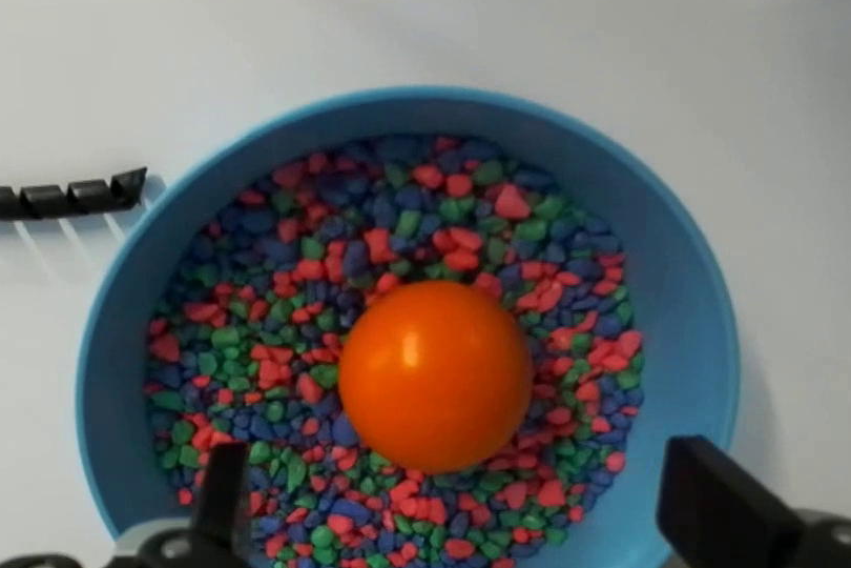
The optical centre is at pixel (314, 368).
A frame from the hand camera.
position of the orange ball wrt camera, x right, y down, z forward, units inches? 1.2, -0.1, 7.4
